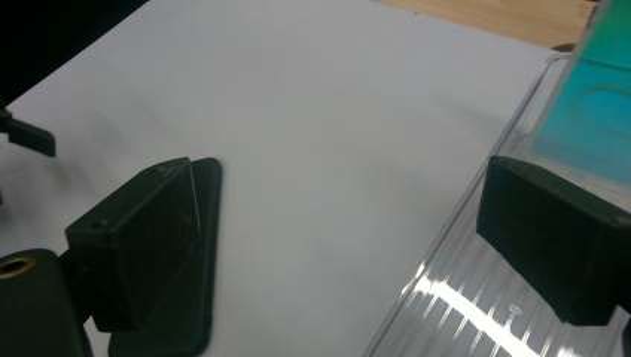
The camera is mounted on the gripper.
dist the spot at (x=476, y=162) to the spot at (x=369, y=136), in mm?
Approx. 87mm
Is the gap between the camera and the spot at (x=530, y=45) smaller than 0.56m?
Yep
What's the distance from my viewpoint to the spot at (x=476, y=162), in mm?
Approx. 244mm
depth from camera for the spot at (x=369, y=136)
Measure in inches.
Approx. 11.1in
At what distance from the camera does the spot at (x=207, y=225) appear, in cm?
Approx. 26.1cm
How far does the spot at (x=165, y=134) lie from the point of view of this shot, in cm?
Approx. 34.4cm
